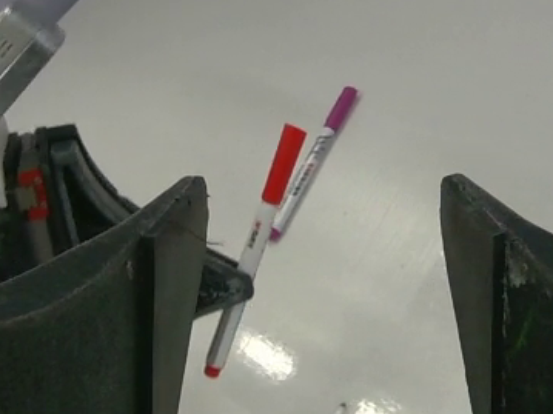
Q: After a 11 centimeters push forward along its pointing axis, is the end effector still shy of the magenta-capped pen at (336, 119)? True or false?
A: True
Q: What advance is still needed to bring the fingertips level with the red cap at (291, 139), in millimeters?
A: 100 millimeters more.
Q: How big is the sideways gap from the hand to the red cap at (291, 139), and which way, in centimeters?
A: For the red cap at (291, 139): 1.6 centimeters to the left.
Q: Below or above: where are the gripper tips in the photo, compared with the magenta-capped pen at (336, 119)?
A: The gripper tips appear below the magenta-capped pen at (336, 119) in the photo.
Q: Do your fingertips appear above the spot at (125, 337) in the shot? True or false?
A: True.
